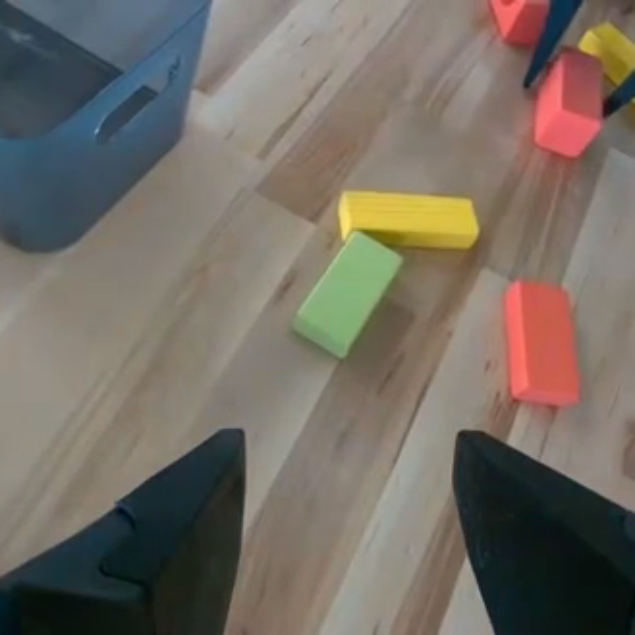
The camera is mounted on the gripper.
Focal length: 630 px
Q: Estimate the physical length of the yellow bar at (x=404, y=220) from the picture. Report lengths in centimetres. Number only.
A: 7
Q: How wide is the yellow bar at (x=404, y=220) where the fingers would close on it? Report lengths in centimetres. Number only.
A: 3
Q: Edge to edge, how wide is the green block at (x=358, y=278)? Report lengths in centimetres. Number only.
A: 3
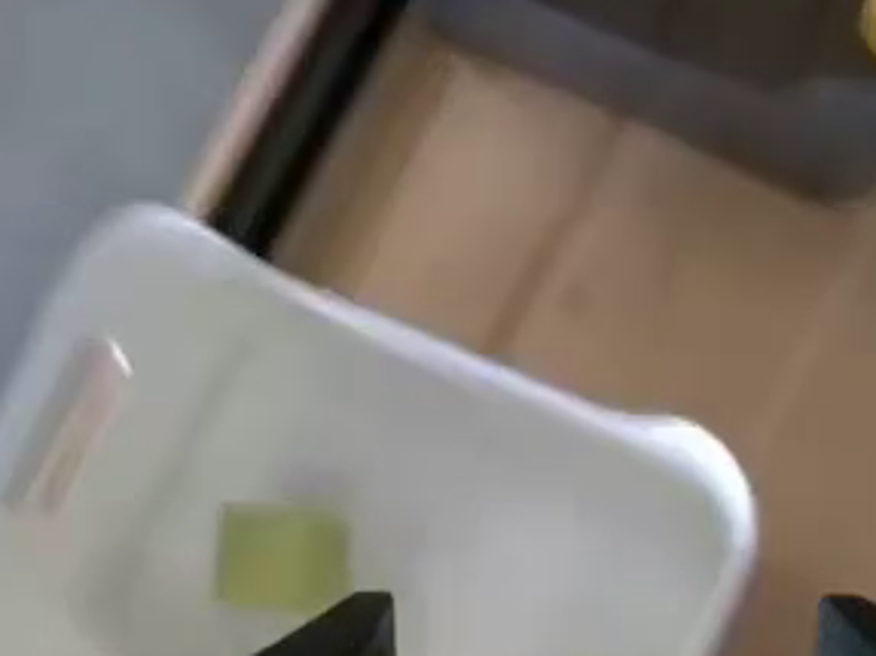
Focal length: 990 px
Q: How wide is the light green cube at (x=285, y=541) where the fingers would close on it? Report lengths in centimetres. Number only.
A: 4
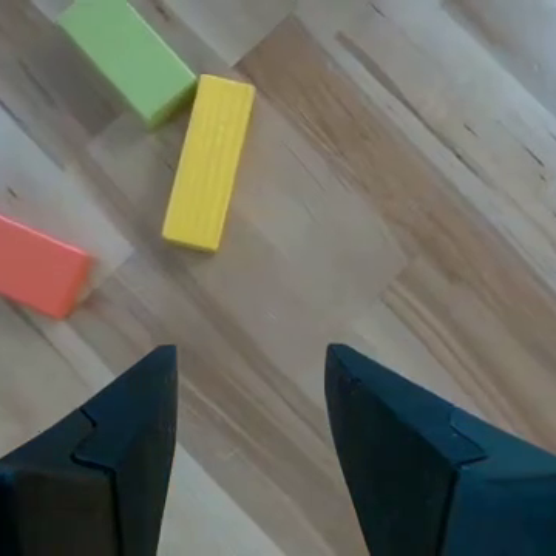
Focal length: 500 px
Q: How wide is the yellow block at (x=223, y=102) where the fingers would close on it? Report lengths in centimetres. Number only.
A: 2
